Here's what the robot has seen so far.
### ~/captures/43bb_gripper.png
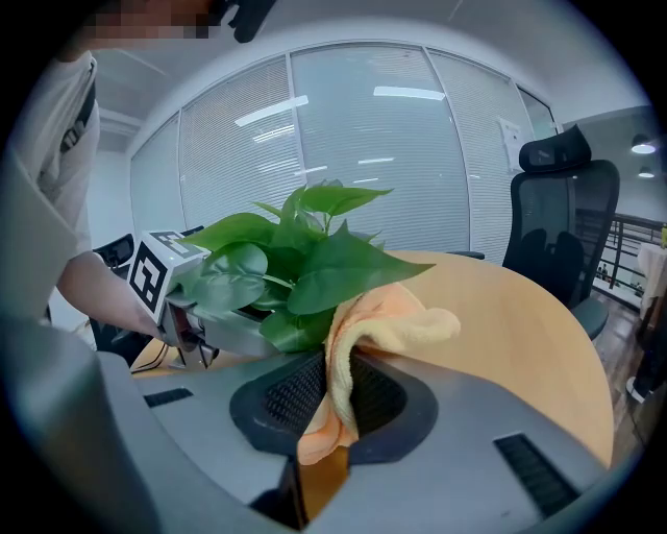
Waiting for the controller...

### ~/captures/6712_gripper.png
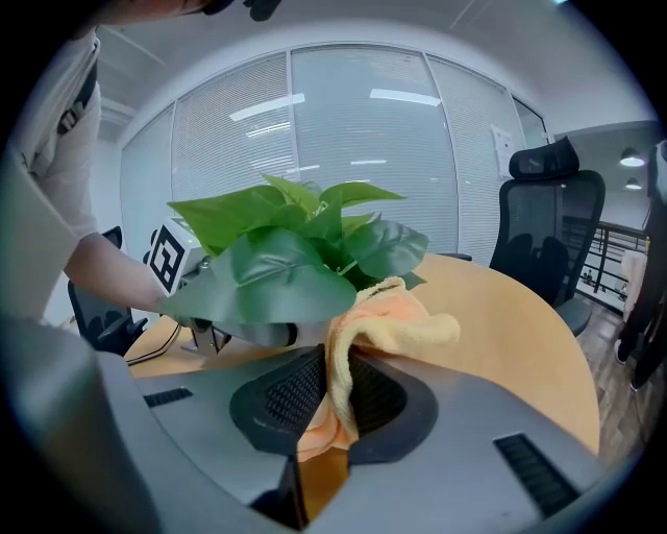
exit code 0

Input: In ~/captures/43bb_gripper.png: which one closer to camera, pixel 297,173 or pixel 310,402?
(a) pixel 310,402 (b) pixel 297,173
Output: (a)
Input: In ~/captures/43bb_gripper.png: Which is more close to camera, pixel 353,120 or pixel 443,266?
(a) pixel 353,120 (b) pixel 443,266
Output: (b)
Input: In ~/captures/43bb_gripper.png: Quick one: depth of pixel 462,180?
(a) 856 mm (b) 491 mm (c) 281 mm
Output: (a)
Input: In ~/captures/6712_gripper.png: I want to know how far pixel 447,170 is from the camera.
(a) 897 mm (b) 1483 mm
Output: (a)
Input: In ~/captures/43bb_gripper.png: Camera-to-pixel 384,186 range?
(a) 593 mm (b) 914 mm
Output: (b)
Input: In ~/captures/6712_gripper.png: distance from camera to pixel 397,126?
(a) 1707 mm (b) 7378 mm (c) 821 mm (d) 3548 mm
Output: (c)
